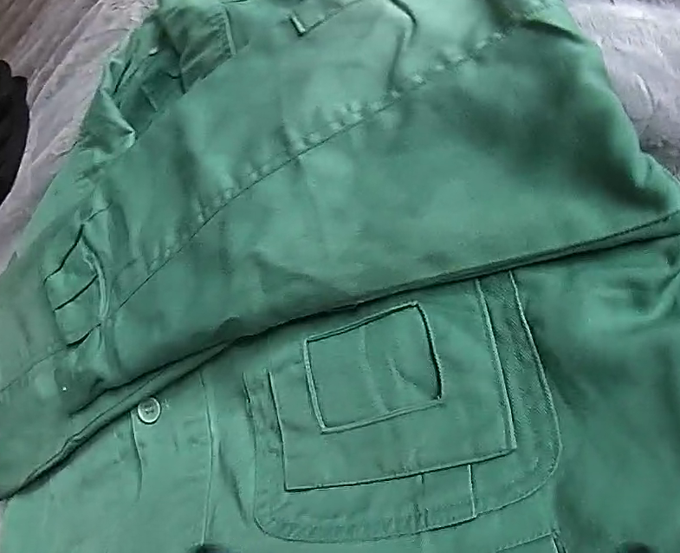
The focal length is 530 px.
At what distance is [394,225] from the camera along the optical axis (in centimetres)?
22.8

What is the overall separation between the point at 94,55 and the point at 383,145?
46.3 cm

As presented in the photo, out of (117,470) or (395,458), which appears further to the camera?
(117,470)

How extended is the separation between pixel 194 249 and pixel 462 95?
0.511 ft

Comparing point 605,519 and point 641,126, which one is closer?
point 605,519

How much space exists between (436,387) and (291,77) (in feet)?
0.646

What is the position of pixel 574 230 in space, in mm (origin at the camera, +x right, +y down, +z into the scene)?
(86, -20, 187)

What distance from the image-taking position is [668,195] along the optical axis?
16.8 centimetres

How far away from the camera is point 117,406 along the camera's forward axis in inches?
11.88

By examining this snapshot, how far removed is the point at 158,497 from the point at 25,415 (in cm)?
18.8

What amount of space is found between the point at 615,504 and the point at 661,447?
0.024 metres

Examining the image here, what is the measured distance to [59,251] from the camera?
376 millimetres

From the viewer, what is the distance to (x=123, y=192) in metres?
0.344

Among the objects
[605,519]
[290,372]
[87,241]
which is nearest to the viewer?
[605,519]

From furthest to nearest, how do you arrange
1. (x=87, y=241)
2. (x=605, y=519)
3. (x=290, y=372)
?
(x=87, y=241) > (x=290, y=372) > (x=605, y=519)

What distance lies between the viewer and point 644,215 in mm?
172

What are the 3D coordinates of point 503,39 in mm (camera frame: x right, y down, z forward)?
(69, -115, 225)

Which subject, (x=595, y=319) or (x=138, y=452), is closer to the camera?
(x=595, y=319)

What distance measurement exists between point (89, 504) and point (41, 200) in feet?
0.972

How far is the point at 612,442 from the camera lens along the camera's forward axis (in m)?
0.152

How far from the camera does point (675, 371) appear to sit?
0.149 m

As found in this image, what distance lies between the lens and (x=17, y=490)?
1.174 feet

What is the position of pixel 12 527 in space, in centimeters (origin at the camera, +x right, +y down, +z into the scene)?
(-29.1, 18.6, 35.7)
